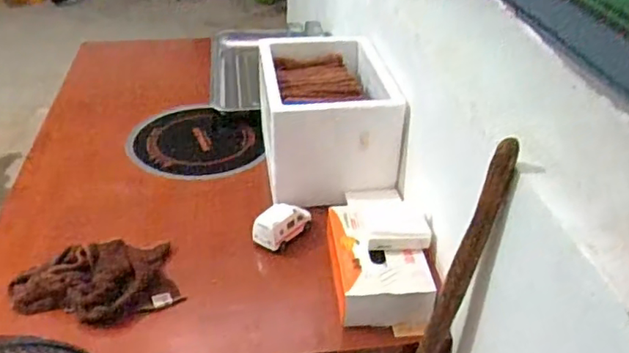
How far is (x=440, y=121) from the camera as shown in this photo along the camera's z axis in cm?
82.3

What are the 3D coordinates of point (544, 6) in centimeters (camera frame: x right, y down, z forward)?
(38.9, -28.8, 98.5)

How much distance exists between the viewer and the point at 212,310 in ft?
2.92

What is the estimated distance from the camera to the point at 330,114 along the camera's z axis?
3.088ft

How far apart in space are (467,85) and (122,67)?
114.6cm

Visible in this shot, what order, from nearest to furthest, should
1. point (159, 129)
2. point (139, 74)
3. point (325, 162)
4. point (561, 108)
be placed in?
point (561, 108), point (325, 162), point (159, 129), point (139, 74)

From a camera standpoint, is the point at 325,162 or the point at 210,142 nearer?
the point at 325,162

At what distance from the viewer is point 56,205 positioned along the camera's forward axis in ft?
3.38

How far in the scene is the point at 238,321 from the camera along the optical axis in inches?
34.45

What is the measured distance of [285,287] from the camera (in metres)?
0.92

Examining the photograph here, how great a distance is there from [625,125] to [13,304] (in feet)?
2.78

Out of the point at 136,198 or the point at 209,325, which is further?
the point at 136,198

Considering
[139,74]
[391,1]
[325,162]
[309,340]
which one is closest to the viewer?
[309,340]

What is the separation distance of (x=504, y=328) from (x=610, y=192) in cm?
18.6

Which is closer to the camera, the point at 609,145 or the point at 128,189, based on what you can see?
the point at 609,145

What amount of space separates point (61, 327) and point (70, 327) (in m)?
0.01

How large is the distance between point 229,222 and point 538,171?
23.75 inches

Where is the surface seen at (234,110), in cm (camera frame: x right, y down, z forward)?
(-18.5, -15.4, 135.3)

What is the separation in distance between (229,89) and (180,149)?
0.26 m

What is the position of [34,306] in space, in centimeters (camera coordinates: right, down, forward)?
(-39.9, 18.5, 82.9)

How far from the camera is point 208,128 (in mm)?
1284

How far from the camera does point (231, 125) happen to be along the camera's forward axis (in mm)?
1308

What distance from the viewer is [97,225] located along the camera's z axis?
101.2cm
